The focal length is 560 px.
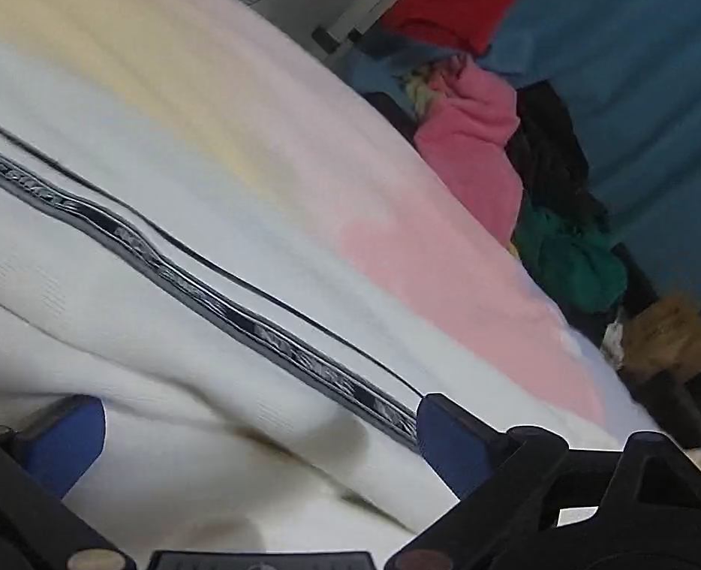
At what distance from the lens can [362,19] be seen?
1.026 m

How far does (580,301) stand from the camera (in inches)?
48.79

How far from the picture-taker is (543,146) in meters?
1.426

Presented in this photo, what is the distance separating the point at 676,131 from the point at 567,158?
0.549 m

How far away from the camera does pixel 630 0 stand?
140.4 centimetres

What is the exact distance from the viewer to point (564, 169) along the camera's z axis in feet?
4.597

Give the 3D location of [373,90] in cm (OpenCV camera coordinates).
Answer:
(6.5, -47.3, 133.9)

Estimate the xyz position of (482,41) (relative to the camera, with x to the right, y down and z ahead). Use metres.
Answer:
(0.323, -0.554, 1.210)

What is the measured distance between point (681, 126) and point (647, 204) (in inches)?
12.11

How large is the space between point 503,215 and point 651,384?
0.597 metres

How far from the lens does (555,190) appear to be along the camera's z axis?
1.367m

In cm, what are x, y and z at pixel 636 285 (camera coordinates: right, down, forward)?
(101.6, 1.1, 182.7)

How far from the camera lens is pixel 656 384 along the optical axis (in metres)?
1.291

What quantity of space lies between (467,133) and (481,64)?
0.281 metres

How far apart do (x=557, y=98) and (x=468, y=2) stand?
53.1cm

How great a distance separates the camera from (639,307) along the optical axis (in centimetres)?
183.9

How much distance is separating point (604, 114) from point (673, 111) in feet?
0.882

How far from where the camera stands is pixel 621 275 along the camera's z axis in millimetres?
1323
